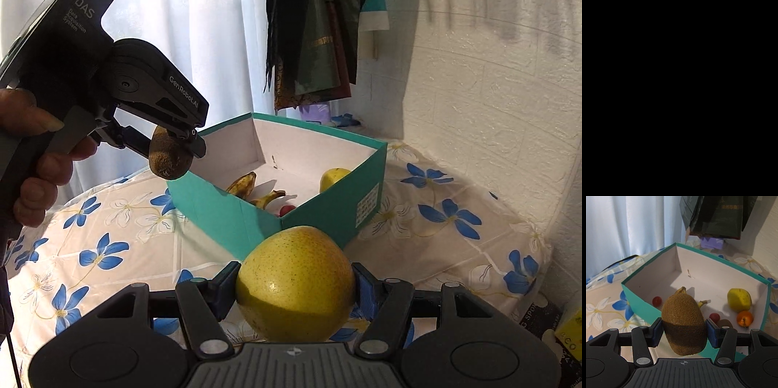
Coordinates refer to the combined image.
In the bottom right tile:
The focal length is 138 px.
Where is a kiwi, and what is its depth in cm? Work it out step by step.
Position in the image: (684, 324)
Edges: (663, 328), (703, 316)
Apparent size = sqrt((703 - 663)**2 + (328 - 316)**2) = 42 px
Real size ~ 4.1 cm
Distance from the camera = focal length * real size / apparent size = 138 * 4.1 / 42 = 13.5 cm
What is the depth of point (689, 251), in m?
0.380
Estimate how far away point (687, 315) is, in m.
0.128
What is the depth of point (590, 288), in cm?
39.2
